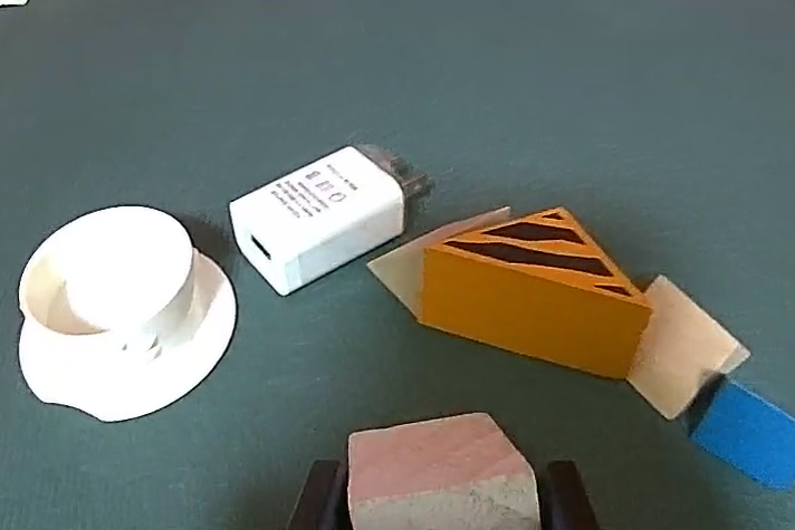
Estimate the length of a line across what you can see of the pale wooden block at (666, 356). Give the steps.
True size ~ 2.7 cm
Endpoints: (637, 390), (705, 313)
Size in pixels = sqrt((705 - 637)**2 + (390 - 313)**2) = 103 px
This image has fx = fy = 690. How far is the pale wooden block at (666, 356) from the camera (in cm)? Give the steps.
Depth = focal length * true size / size in pixels = 690 * 2.7 / 103 = 18.1 cm
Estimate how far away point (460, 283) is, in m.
0.174
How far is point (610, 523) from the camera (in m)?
0.152
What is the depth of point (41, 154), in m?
0.236
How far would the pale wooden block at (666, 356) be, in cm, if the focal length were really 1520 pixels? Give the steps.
Depth = focal length * true size / size in pixels = 1520 * 2.7 / 103 = 39.8 cm
